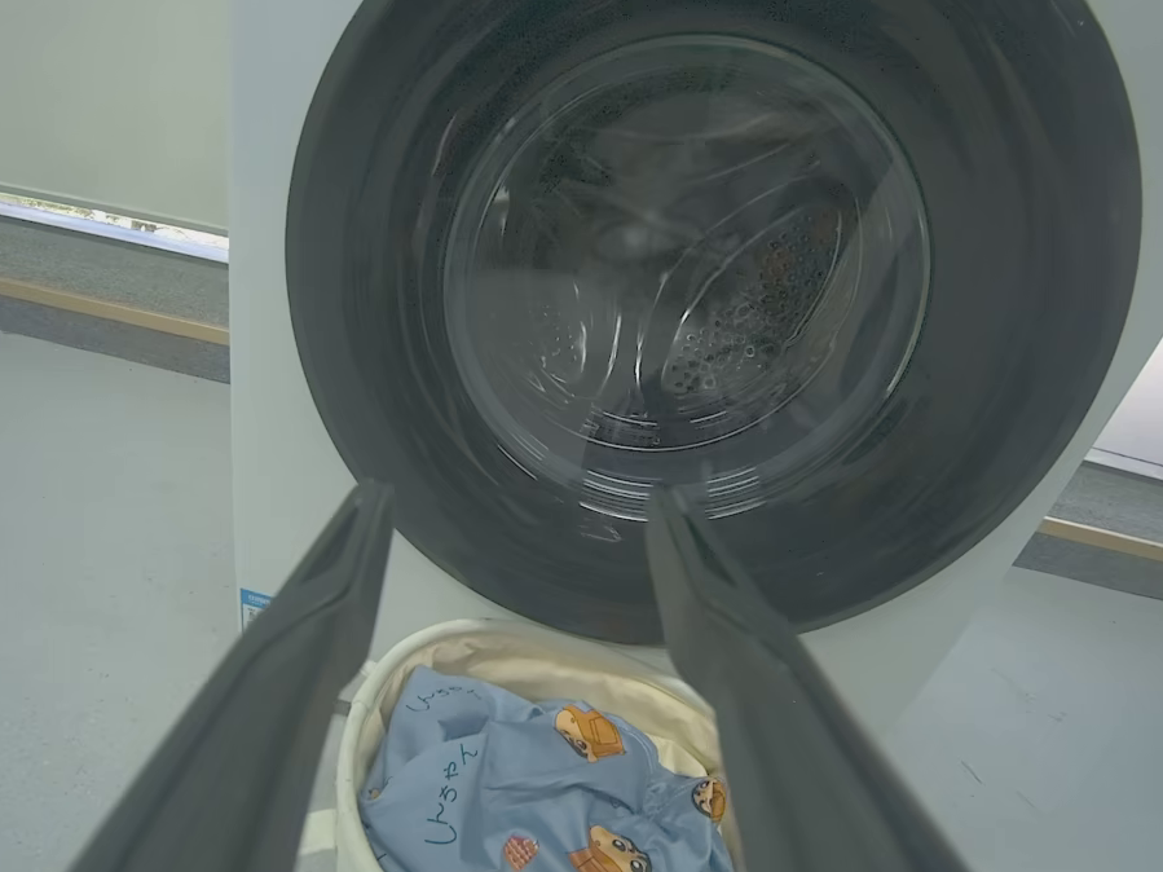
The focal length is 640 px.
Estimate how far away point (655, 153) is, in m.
0.40
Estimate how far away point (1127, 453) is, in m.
1.42
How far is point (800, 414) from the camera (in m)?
0.46
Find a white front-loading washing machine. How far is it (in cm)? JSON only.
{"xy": [738, 239], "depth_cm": 41.7}
